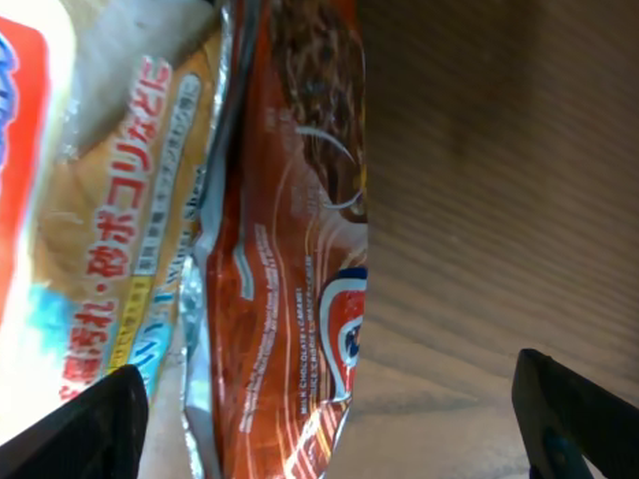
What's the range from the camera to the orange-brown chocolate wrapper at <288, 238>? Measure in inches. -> About 4.1 inches.
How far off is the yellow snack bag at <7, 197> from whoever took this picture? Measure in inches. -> About 3.4 inches.
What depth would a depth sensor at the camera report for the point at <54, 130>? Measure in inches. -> About 3.3 inches.
